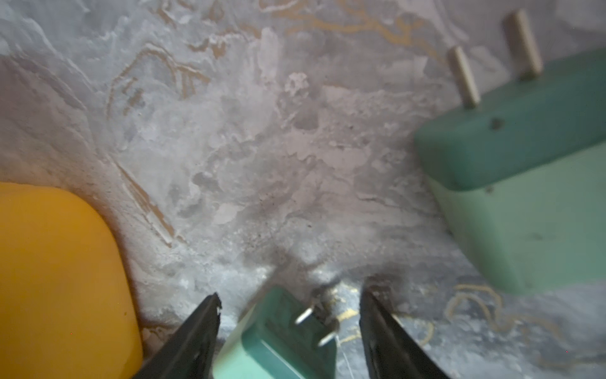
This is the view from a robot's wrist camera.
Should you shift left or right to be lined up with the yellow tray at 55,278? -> Left.
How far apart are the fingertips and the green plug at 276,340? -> ~0.6 in.
